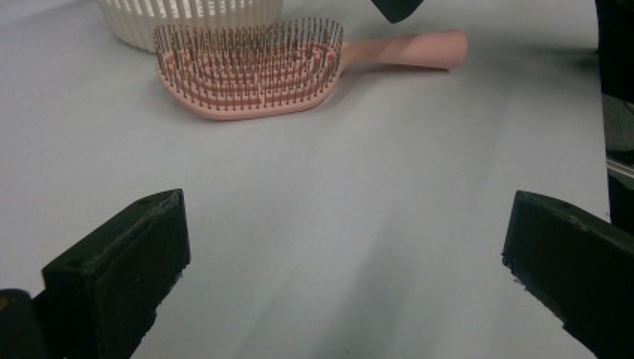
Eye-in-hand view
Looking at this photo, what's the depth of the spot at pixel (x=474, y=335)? It's about 14.0 cm away.
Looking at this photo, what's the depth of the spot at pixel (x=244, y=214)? It's about 16.5 cm away.
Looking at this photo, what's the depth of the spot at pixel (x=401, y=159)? It's about 20.1 cm away.
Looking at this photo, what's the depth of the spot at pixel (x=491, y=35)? It's about 32.5 cm away.
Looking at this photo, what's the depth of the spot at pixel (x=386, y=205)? It's about 17.8 cm away.
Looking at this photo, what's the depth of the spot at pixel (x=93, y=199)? It's about 16.0 cm away.
